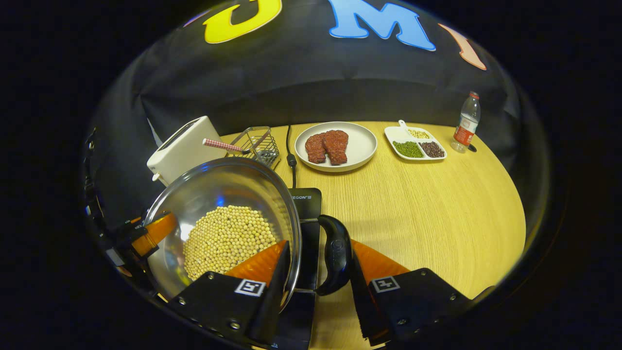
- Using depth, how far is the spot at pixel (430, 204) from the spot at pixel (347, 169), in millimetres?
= 191
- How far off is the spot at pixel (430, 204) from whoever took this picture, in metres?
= 0.23
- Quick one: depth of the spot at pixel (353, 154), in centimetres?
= 37
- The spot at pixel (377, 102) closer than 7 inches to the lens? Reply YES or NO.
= NO
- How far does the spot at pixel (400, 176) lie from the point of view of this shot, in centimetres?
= 30
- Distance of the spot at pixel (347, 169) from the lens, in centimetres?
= 32
